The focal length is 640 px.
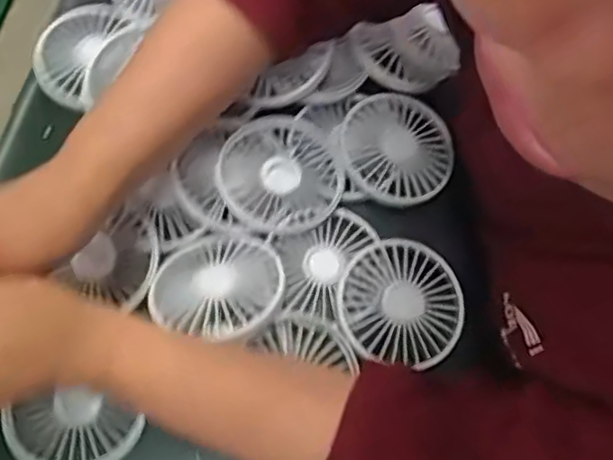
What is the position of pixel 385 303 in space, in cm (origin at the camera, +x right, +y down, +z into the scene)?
(5.2, 4.9, 42.4)

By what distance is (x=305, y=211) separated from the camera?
1.495 feet

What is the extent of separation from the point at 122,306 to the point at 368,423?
18.4cm

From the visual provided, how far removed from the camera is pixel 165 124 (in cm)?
35.9

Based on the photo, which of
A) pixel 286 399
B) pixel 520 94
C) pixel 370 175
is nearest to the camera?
pixel 520 94

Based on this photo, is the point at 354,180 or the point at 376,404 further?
the point at 354,180

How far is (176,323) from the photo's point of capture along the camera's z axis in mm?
395

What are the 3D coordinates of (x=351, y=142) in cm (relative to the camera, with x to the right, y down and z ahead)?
(3.2, -6.3, 46.2)

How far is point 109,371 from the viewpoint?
301mm

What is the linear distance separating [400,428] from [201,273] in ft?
0.549

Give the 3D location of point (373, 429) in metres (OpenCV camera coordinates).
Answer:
(0.034, 0.100, 0.321)

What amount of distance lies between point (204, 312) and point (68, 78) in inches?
8.37

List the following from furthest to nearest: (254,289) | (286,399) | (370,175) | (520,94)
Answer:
(370,175) → (254,289) → (286,399) → (520,94)

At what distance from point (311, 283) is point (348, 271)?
0.026 m

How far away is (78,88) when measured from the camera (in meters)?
0.475

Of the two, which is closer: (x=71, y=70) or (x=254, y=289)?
(x=254, y=289)

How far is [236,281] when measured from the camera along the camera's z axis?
1.335 feet

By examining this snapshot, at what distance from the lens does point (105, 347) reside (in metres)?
0.301

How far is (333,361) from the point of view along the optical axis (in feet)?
1.378

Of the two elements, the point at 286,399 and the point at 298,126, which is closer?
the point at 286,399

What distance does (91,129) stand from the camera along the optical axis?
34.3 centimetres

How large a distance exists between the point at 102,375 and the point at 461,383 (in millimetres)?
191

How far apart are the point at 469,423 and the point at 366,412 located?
0.168 ft
